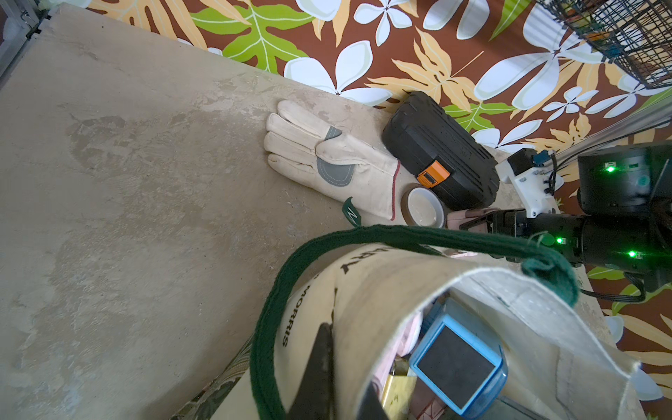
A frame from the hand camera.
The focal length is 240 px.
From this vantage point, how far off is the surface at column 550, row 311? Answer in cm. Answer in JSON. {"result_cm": 10.4}
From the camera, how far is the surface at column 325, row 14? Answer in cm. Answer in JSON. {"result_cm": 36.9}
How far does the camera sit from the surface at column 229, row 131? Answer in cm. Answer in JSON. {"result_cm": 35.5}
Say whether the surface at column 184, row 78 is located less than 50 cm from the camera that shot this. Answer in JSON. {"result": true}
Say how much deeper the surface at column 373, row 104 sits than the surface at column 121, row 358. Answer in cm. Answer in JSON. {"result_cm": 30.3}
